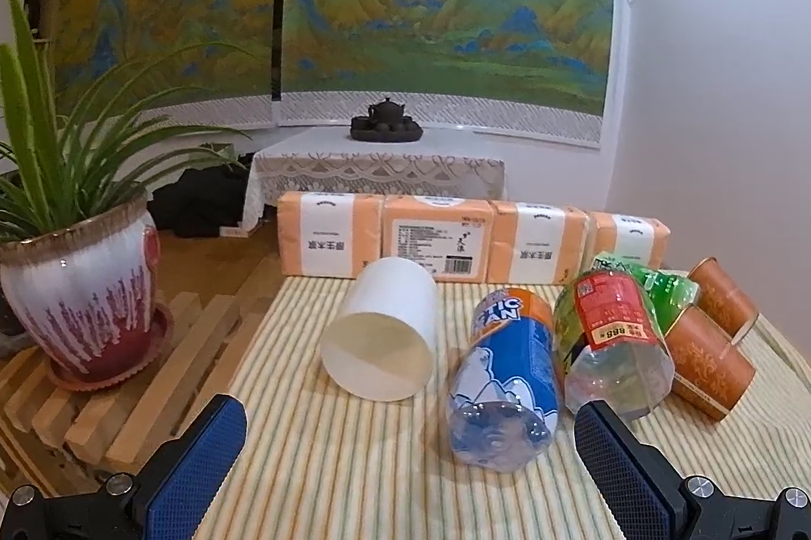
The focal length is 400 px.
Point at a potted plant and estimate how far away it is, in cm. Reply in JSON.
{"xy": [71, 232], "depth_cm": 20.2}
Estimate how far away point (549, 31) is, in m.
1.44
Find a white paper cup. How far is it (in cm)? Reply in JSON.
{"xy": [378, 349], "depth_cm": 25.9}
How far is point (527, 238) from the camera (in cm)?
42.1
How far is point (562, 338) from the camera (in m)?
0.28
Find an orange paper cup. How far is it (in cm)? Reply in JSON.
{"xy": [714, 372], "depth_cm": 23.9}
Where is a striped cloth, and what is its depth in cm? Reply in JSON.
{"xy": [345, 531], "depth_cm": 18.3}
